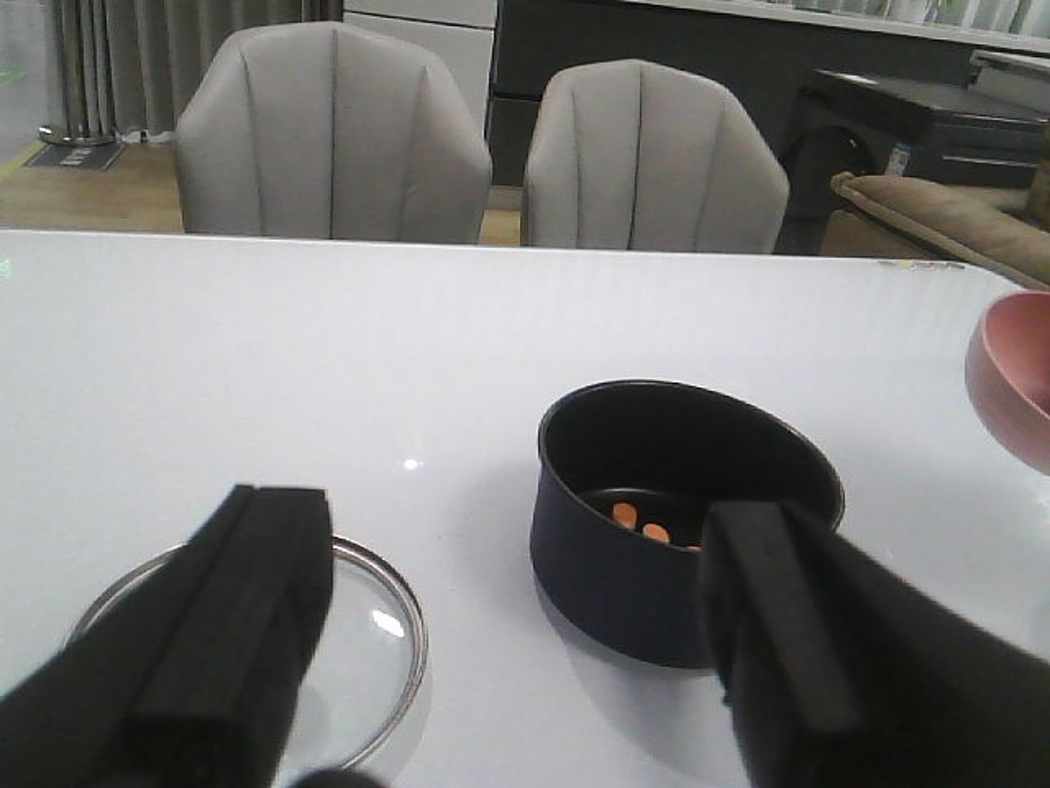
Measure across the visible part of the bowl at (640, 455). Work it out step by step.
Real size ≈ 17.0 cm
Opposite edges: (561, 612), (749, 404)
Apparent size = √((749 − 561)² + (612 − 404)²) = 280 px
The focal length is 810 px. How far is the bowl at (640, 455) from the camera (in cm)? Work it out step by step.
Distance from the camera = focal length × real size / apparent size = 810 × 17.0 / 280 = 49.2 cm
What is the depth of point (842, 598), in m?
0.09
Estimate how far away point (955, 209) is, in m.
1.50
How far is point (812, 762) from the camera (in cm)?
8.3
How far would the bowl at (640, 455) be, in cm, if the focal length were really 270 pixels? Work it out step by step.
Distance from the camera = focal length × real size / apparent size = 270 × 17.0 / 280 = 16.4 cm
